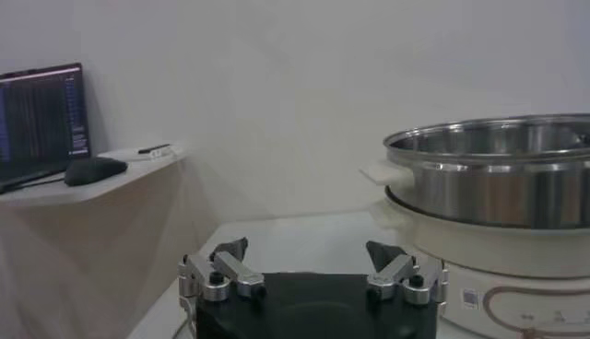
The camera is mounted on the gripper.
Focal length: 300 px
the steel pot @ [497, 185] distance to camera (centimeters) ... 29.6
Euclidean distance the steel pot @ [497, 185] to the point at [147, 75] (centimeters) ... 76.9
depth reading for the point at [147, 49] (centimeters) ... 73.4
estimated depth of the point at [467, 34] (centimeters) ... 63.4
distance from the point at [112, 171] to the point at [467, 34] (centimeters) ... 76.7
